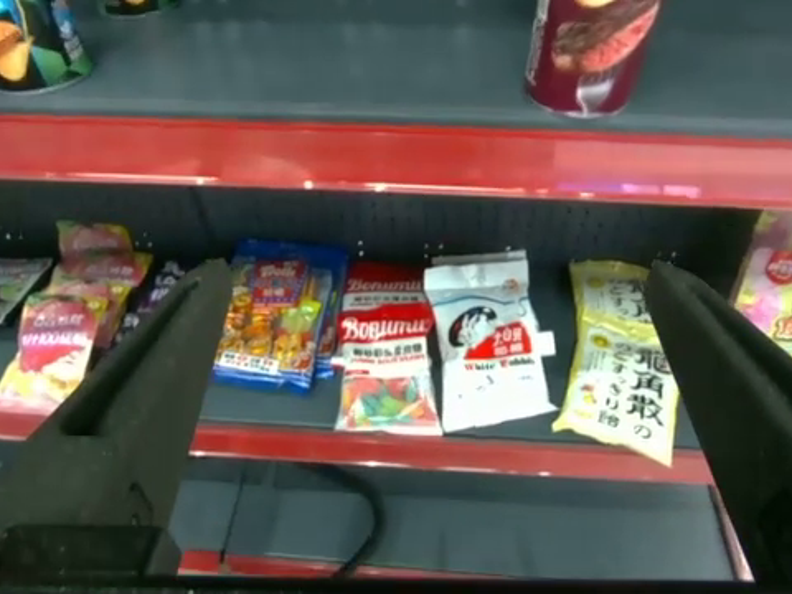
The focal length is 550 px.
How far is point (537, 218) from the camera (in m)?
0.77
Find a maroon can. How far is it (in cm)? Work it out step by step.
Pixel: (588, 32)
Opposite edges: (530, 58), (642, 58)
Size in the image = 642 - 530 = 112 px
Real size: about 6.2 cm
Distance = focal length * real size / size in the image = 550 * 6.2 / 112 = 30.4 cm
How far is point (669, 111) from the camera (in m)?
0.32
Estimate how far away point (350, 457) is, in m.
0.65
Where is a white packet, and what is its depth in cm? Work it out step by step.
Pixel: (492, 340)
Opposite edges: (481, 262), (503, 421)
Size in the image = sqrt((503 - 481)^2 + (421 - 262)^2) = 161 px
Real size: about 21.2 cm
Distance = focal length * real size / size in the image = 550 * 21.2 / 161 = 72.4 cm
